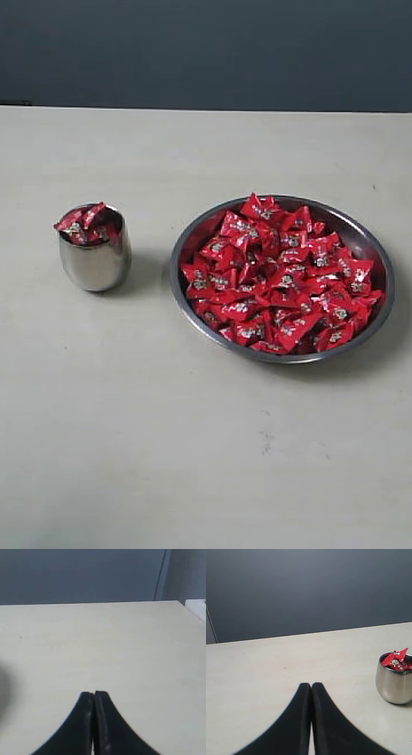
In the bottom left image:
distance from camera to the point at 192,588: 85.1 cm
the point at 148,622 camera range: 59.2 cm
nearer of the point at 3,623 and the point at 116,724: The point at 116,724
the point at 180,615 camera depth: 63.1 cm
the point at 82,703 observed depth: 10.1 cm
depth of the point at 194,617: 62.7 cm
